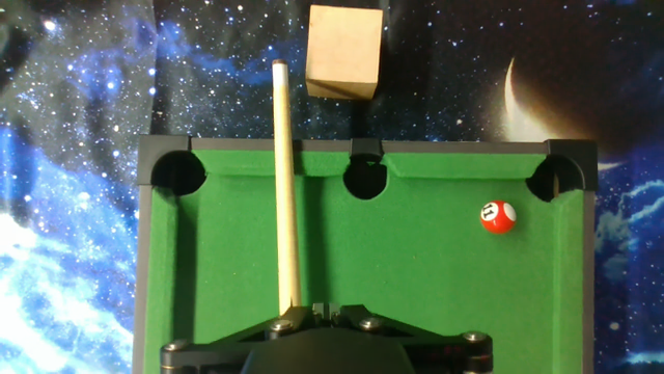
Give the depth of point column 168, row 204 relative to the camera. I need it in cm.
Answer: Roughly 35.6 centimeters.
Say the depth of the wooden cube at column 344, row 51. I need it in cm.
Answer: 37.3 centimeters from the camera.
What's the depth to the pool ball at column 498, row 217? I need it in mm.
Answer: The pool ball at column 498, row 217 sits about 348 millimeters away.
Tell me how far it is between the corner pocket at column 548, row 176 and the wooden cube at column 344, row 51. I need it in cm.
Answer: Looks like 19.2 centimeters.
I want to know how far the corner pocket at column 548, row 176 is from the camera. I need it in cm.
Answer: It's 38.1 centimeters away.
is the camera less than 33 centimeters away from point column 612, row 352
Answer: no
